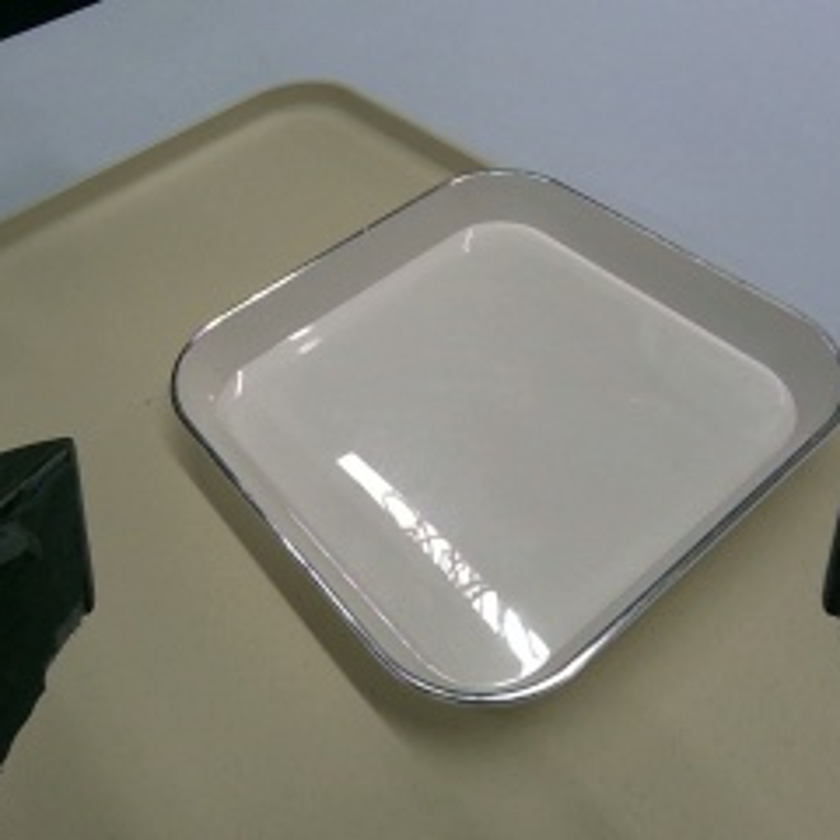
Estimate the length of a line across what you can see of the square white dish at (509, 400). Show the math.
True size ≈ 15.0 cm
Opposite edges: (309, 570), (673, 247)
Size in the image = √((673 - 309)² + (570 - 247)²) = 487 px
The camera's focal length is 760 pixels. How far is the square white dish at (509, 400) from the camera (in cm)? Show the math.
Depth = focal length × true size / size in the image = 760 × 15.0 / 487 = 23.4 cm
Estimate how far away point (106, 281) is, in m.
0.293
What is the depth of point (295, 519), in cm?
21.5
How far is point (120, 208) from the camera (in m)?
0.324
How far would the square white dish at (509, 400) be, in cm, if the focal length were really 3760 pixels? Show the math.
Depth = focal length × true size / size in the image = 3760 × 15.0 / 487 = 115.8 cm
